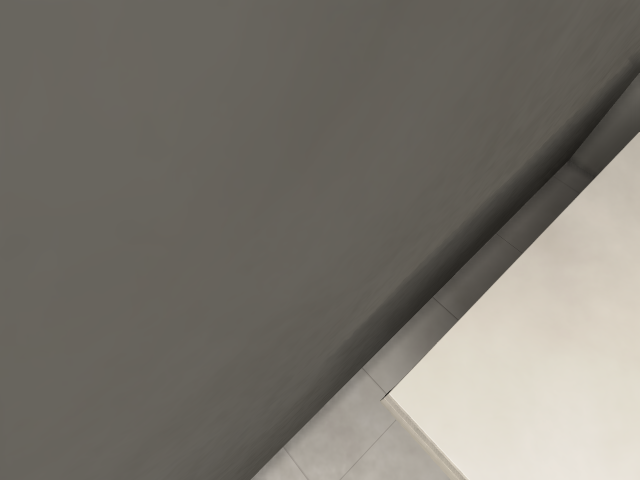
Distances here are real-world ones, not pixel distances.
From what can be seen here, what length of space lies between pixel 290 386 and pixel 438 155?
0.50 metres

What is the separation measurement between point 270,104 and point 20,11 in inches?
3.87

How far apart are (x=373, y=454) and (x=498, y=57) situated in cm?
143.0

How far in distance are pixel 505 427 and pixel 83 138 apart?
0.81 m

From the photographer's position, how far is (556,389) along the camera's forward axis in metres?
0.72

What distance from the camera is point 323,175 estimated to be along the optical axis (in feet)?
0.85

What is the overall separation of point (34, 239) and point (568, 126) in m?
1.16

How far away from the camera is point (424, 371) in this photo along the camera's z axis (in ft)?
2.48

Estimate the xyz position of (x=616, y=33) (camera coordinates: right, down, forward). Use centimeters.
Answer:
(48.3, -33.6, 61.9)

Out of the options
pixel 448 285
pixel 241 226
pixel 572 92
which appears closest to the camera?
pixel 241 226

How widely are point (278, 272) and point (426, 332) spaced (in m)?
1.38

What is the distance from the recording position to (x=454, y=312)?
158.1 centimetres

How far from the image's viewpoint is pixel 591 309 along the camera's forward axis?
77.1 cm

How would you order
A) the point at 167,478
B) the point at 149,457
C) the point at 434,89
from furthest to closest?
1. the point at 167,478
2. the point at 149,457
3. the point at 434,89

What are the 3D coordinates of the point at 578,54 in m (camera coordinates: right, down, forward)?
(0.363, -0.261, 0.535)

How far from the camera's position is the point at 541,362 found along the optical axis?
74.1 centimetres

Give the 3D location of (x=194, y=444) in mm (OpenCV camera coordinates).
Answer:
(-165, 269, 501)

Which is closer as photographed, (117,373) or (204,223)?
(204,223)

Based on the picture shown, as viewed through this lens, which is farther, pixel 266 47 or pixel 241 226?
pixel 241 226

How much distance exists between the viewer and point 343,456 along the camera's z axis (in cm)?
141.0

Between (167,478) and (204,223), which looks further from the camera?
(167,478)

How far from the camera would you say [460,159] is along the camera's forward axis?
1.552 feet

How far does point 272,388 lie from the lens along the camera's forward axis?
23.83 inches
